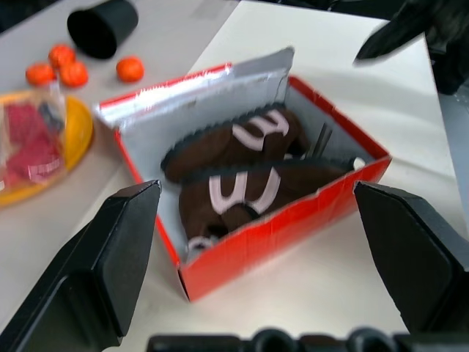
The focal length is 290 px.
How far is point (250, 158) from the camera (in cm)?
30.3
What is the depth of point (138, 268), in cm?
7.9
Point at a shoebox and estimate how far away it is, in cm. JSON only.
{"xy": [152, 117], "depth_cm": 28.9}
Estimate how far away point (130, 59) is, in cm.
44.4
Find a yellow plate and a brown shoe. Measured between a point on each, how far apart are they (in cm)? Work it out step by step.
Yellow plate: pixel (78, 127), depth ≈ 37.1 cm
Brown shoe: pixel (269, 133), depth ≈ 30.5 cm
Gap across the image ≈ 23.7 cm
Depth gap = 37.1 - 30.5 = 6.6 cm
Straight-line distance = √(gap across the image² + depth gap²) = √(23.7² + 6.6²) = 24.6 cm
